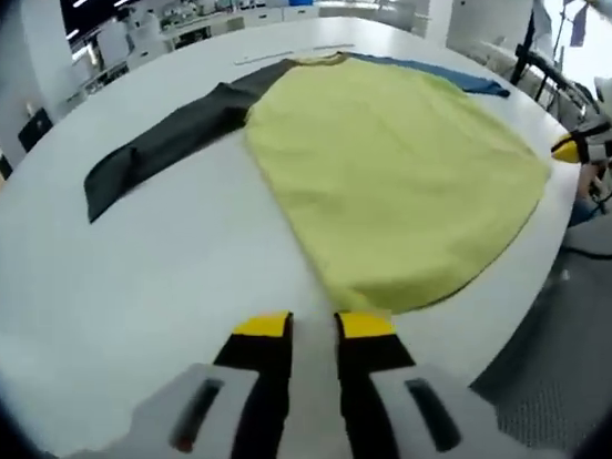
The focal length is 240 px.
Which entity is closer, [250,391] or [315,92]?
[250,391]

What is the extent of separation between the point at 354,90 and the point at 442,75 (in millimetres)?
238

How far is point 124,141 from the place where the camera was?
265mm

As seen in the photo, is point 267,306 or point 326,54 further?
point 326,54

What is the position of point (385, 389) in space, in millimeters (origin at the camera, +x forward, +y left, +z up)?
(55, -23, -48)

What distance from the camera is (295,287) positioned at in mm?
143

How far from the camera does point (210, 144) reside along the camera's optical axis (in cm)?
23.2

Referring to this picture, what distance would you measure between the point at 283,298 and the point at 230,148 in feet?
0.55

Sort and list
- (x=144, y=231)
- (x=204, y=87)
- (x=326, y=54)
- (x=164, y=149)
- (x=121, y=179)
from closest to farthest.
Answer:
(x=144, y=231), (x=121, y=179), (x=164, y=149), (x=204, y=87), (x=326, y=54)

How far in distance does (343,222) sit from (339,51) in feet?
1.36

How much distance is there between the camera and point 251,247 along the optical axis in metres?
0.16

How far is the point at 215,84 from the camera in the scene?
33.1cm

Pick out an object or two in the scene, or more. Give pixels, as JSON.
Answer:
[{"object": "round white table", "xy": [114, 288]}]

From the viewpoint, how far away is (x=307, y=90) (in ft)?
0.92

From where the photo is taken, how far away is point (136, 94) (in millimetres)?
393

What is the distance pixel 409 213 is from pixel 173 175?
224 millimetres

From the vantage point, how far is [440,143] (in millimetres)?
212

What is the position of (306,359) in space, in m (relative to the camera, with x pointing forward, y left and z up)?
(0.118, 0.000, -0.074)
